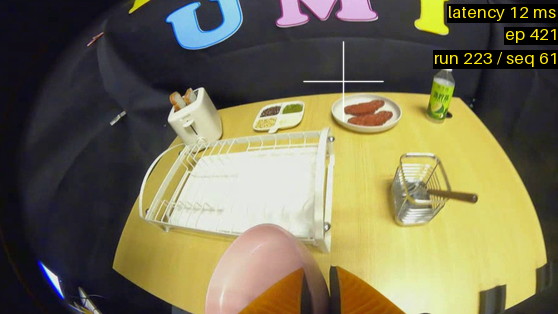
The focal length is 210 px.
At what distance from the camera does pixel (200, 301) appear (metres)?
0.274 m.
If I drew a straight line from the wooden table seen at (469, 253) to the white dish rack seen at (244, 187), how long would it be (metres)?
0.480 m.
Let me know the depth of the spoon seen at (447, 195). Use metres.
0.205 m.
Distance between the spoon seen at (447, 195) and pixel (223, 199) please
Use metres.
0.428 m.
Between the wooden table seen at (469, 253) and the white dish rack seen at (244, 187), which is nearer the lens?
The wooden table.
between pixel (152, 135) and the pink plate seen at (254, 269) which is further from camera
Pixel (152, 135).
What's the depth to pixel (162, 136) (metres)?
1.008 m.
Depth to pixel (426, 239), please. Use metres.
0.245 m.
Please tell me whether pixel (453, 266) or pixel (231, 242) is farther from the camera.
Pixel (231, 242).
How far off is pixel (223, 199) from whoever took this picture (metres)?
0.444 m.
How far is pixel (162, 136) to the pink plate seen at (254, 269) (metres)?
1.060 m.
